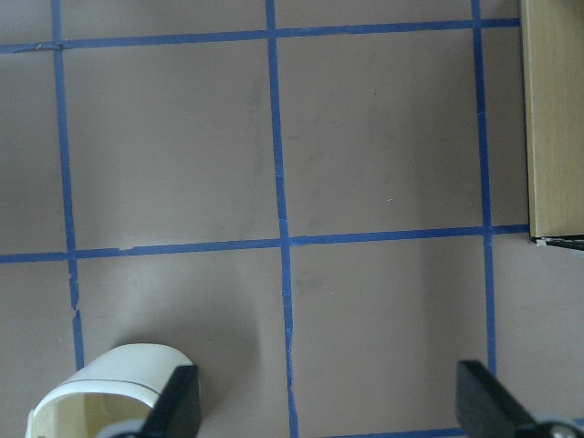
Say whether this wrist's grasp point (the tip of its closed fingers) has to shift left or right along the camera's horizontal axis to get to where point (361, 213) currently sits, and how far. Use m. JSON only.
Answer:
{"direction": "right", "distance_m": 0.063}

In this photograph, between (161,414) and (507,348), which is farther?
(507,348)

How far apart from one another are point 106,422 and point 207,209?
275 mm

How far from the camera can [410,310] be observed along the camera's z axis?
0.49 meters

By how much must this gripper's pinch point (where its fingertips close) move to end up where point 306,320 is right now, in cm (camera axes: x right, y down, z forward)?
(-0.1, 6.2, 33.1)

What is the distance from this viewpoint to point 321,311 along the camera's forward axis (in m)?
0.49

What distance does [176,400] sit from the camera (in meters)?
0.12

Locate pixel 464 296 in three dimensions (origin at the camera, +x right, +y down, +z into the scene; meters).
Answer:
(0.196, 0.093, 0.493)

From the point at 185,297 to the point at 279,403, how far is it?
0.547 ft

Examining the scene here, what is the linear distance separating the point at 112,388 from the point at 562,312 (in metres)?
0.49

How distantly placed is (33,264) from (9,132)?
15.0cm

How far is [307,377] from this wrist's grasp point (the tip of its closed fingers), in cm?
35.7

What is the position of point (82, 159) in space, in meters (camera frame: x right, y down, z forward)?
(-0.242, -0.064, 0.475)

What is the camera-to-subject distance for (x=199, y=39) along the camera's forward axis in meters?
0.47

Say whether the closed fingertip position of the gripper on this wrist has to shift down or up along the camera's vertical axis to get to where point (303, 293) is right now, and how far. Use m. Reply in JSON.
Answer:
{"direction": "down", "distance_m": 0.029}

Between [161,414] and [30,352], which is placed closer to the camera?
[161,414]

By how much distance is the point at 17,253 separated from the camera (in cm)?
47.8

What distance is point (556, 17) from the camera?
18.29 inches

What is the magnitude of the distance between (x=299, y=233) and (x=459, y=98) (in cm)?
24.0

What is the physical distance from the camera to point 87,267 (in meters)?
0.48

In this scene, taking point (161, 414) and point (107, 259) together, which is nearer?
point (161, 414)

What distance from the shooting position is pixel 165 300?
1.594 ft

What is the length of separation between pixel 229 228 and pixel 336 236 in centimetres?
12.3

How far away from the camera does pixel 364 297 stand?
0.49m

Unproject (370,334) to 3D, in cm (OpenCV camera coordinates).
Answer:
(8.6, 13.8, 49.2)
